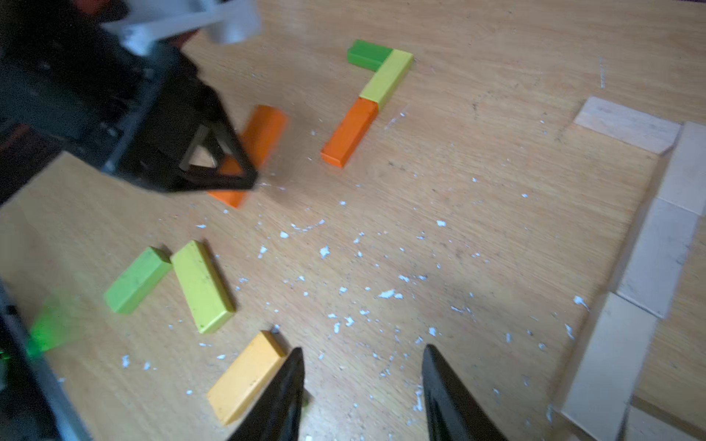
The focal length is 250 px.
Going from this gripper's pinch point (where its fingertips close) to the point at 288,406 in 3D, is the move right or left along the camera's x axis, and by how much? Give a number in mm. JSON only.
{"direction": "left", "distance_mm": 21}

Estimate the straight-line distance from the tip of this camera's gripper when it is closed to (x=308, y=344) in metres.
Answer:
0.136

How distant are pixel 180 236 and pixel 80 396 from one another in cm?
15.6

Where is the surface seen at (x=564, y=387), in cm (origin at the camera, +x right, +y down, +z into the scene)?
(14.3, 10.9, 17.0)

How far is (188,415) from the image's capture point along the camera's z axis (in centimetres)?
20.9

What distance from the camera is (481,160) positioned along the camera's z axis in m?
0.258

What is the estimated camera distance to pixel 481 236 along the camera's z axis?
0.745ft

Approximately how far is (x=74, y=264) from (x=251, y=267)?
0.758ft

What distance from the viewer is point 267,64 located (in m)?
0.388

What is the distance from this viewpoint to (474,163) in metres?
0.258

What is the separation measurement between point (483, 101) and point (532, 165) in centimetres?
9.3

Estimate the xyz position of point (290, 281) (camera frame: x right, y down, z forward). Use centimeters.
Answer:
(-6.4, 5.7, 24.0)

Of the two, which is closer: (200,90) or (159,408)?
(200,90)

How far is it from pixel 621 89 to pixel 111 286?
22.61 inches

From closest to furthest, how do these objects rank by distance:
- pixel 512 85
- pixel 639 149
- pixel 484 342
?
pixel 484 342, pixel 639 149, pixel 512 85

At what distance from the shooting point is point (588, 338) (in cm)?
17.5

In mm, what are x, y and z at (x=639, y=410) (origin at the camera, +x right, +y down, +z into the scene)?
(178, 113, 155)

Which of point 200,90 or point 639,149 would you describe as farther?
point 639,149

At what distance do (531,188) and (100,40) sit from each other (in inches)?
12.26

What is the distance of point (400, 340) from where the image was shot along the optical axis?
0.204 m

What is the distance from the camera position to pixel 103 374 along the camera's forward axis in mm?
234

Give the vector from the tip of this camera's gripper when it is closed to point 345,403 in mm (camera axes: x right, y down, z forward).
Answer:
(-10, 84, 97)

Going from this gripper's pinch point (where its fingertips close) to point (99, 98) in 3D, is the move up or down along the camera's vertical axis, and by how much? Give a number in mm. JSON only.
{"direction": "up", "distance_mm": 103}

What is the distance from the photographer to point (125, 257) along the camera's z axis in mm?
283

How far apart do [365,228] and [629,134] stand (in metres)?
0.264

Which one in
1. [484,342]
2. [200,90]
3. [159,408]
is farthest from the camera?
[159,408]

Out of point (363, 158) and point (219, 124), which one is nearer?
point (219, 124)
